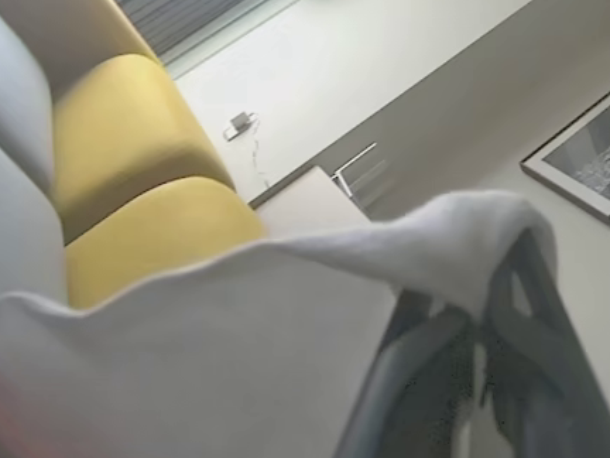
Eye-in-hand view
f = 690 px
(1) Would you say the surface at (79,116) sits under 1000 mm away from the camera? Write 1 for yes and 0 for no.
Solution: 0
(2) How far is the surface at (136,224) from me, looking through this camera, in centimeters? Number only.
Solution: 166.1
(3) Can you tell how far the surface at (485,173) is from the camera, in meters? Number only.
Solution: 2.033
